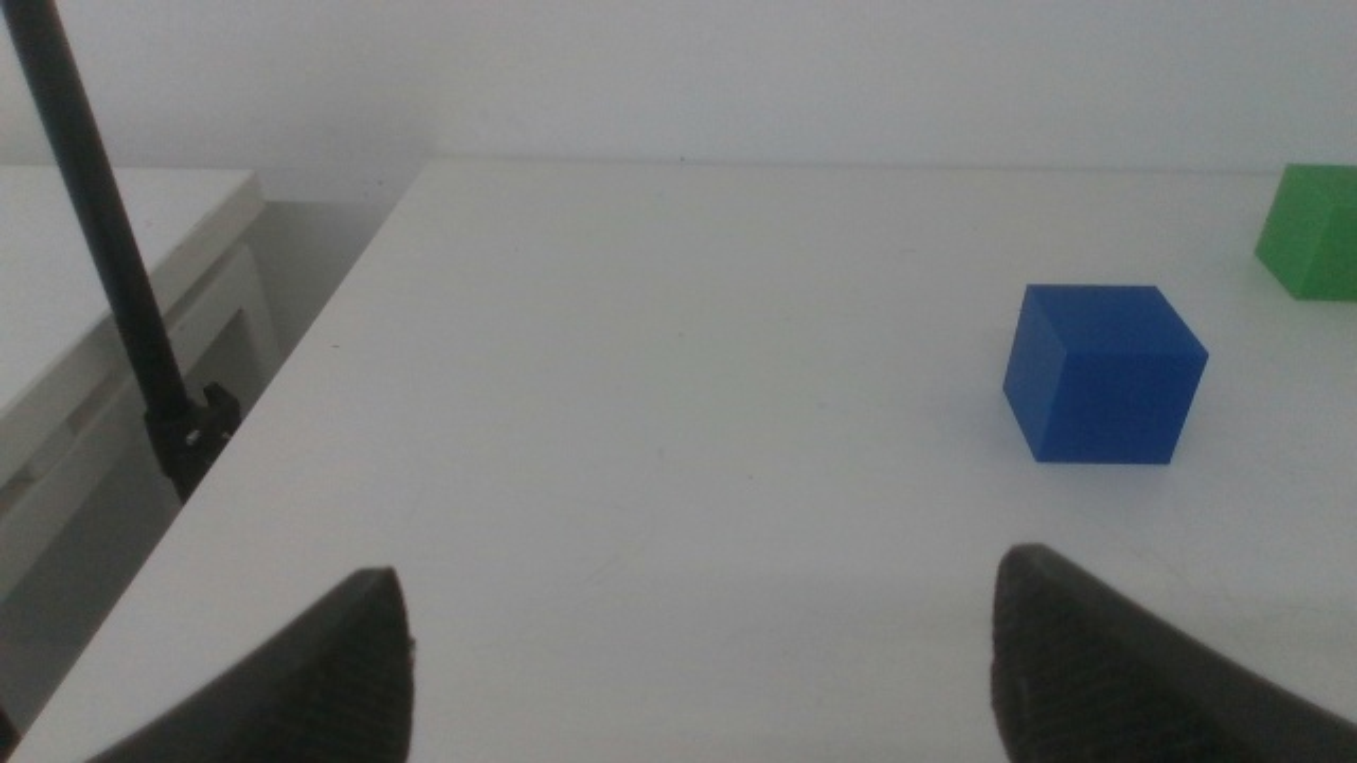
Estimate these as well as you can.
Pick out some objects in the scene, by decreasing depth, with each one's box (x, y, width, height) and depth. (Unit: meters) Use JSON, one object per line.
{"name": "green cube", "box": [1255, 165, 102, 136], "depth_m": 0.462}
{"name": "black metal pole", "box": [2, 0, 238, 498], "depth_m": 0.460}
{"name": "blue cube", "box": [1003, 284, 206, 180], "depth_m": 0.337}

